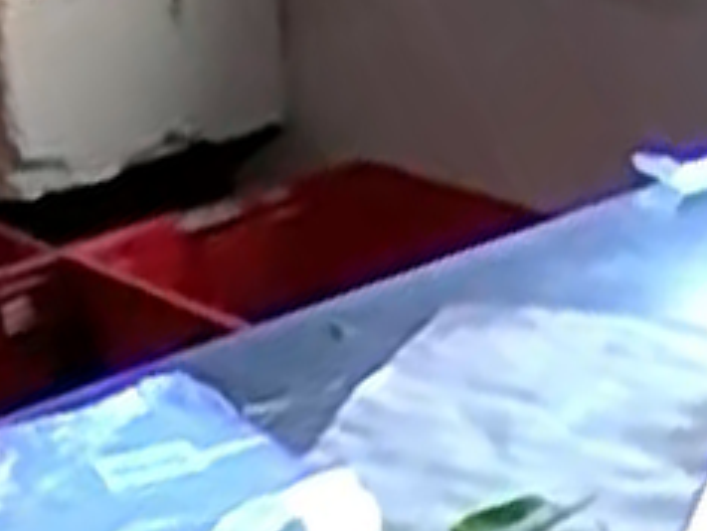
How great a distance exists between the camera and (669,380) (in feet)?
4.374

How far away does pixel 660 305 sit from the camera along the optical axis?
1520 millimetres

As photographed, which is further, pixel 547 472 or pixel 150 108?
pixel 150 108

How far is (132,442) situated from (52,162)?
1149 millimetres

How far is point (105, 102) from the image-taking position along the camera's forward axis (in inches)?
91.55

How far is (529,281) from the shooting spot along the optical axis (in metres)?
1.547

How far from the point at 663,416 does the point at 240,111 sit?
5.453 ft

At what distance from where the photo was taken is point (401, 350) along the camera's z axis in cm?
146.1

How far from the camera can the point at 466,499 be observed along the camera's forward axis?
122.8 centimetres

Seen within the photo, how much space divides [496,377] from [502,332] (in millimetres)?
67

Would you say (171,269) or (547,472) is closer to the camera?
(547,472)

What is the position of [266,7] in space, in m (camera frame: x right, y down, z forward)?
(-0.105, -0.315, 2.750)

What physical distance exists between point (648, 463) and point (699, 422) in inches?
2.14

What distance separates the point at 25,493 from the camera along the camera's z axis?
1.263 meters

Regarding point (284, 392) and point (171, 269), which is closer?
point (284, 392)

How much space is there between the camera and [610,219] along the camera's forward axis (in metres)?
1.644

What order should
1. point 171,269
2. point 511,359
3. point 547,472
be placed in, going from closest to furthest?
point 547,472 → point 511,359 → point 171,269

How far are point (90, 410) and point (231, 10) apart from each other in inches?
54.41

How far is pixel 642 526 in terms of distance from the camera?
1225 mm

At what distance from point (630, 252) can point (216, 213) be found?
0.759 m

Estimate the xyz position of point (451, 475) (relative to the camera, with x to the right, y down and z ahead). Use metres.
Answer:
(0.056, 0.120, 1.266)

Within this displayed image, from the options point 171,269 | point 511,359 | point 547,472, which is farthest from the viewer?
point 171,269

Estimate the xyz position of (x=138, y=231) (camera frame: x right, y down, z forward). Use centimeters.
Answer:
(-21.4, -3.4, 223.2)
